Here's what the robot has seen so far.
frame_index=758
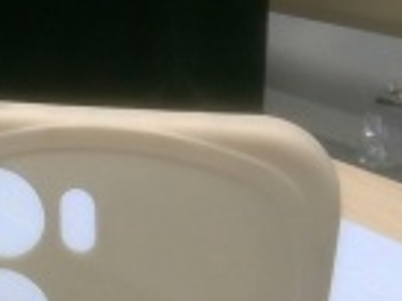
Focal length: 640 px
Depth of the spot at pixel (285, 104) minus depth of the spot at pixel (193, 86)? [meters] ~0.61 m
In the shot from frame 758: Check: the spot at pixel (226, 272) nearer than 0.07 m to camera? Nope
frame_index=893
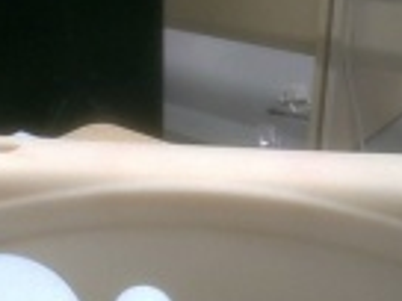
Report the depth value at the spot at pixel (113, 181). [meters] ~0.07 m
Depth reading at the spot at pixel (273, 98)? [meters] ~2.38 m
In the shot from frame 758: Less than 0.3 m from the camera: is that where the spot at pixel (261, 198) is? Yep
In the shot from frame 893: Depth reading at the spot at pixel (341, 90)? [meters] ~1.81 m
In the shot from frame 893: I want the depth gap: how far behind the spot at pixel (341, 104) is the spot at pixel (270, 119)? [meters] ~0.37 m
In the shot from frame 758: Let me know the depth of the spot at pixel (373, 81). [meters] ~2.38 m
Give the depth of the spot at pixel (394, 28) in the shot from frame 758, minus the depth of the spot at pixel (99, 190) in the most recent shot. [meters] 1.72 m
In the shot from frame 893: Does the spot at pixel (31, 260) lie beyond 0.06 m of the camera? Yep
